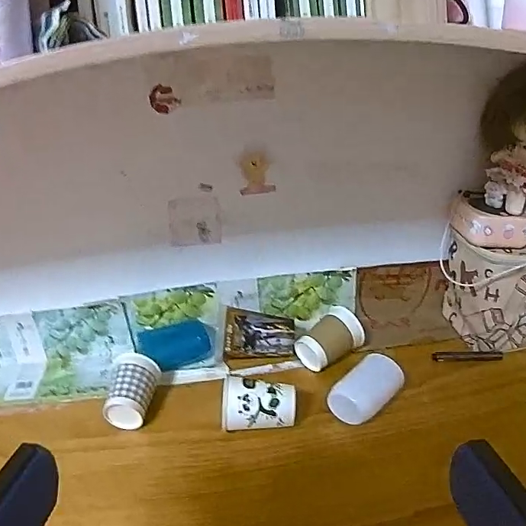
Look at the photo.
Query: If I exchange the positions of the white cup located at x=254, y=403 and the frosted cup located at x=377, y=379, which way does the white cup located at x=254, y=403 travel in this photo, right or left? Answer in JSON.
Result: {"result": "right"}
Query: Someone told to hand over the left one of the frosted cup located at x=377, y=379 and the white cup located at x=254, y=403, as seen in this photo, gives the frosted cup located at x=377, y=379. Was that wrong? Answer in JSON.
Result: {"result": "yes"}
